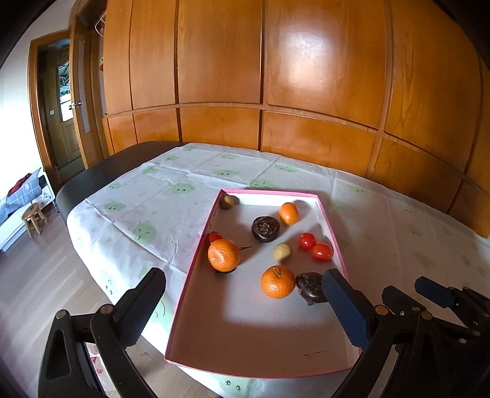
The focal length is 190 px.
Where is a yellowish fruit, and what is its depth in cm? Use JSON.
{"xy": [283, 250], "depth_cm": 23.8}
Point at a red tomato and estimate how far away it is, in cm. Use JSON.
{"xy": [322, 252], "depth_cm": 23.7}
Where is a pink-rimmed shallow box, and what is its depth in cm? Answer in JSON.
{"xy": [228, 329], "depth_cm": 17.4}
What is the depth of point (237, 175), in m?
0.46
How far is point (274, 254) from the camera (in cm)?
24.4
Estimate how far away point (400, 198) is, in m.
0.41
